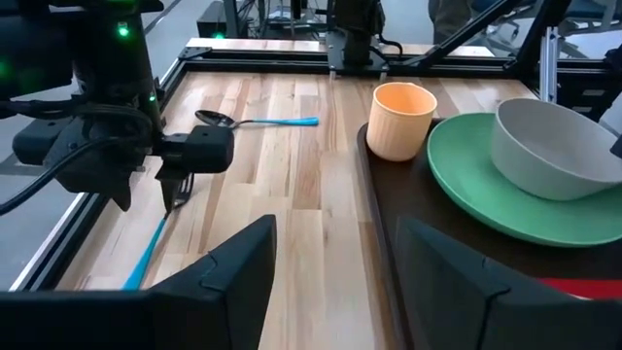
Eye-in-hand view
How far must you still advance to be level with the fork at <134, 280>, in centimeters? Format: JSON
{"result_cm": 17.1}

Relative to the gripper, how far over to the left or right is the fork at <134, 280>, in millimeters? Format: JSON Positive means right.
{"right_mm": -196}

